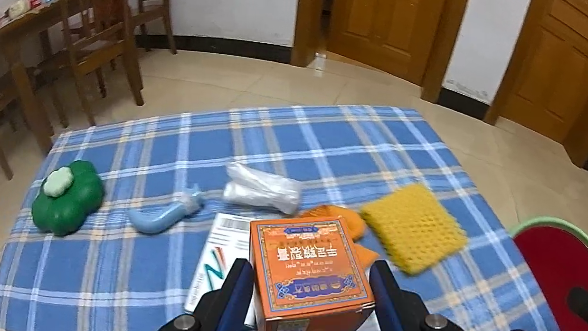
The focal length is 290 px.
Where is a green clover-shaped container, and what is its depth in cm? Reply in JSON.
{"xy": [89, 190], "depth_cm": 22.7}
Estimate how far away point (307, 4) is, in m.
1.53
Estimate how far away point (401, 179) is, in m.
0.31
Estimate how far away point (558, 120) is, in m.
1.60
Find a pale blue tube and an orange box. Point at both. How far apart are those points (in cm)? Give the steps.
Pale blue tube: pixel (189, 201), depth ~ 23.9 cm
Orange box: pixel (313, 291), depth ~ 10.6 cm
Offset across the image ~ 11.3 cm
Depth offset = 23.9 - 10.6 = 13.3 cm
Distance = sqrt(offset across the image**2 + depth offset**2) = sqrt(11.3**2 + 13.3**2) = 17.5 cm
